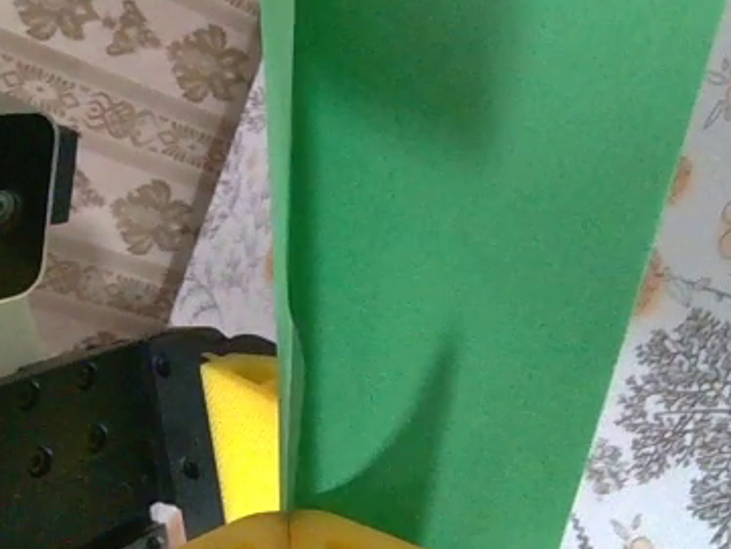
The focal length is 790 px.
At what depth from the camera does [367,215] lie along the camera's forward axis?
0.305ft

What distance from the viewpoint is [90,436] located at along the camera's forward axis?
17.6cm

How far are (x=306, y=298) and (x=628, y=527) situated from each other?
0.692 ft

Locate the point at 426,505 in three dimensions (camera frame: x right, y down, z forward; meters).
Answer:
(0.008, 0.030, 0.104)

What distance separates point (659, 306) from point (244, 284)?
0.316 m

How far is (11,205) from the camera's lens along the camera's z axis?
152 mm

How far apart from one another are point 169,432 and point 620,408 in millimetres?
163

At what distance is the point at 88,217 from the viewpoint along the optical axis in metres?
0.648

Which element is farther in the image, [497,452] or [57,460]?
[57,460]

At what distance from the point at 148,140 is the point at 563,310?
609mm

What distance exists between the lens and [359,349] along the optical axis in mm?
98

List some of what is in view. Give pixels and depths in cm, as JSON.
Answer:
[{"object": "green paper", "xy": [476, 191], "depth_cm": 9.2}]

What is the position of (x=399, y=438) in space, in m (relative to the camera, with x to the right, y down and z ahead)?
(0.004, 0.021, 0.101)

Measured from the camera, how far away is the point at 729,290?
0.860ft

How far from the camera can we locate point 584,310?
98 millimetres

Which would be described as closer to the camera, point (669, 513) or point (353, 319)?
point (353, 319)

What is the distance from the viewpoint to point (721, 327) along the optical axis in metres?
0.262

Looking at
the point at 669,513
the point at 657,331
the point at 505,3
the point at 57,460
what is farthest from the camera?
the point at 657,331
